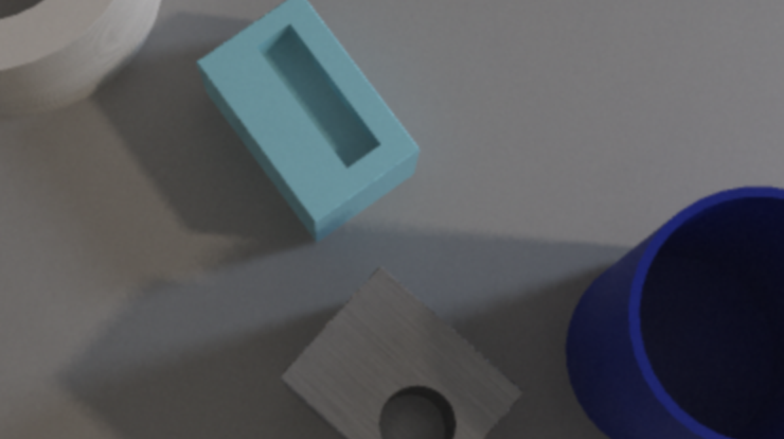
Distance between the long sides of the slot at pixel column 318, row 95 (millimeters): 14 millimetres
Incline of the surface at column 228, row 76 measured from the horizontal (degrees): 0 degrees
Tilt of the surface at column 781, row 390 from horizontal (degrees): 90 degrees
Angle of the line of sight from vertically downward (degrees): 13 degrees
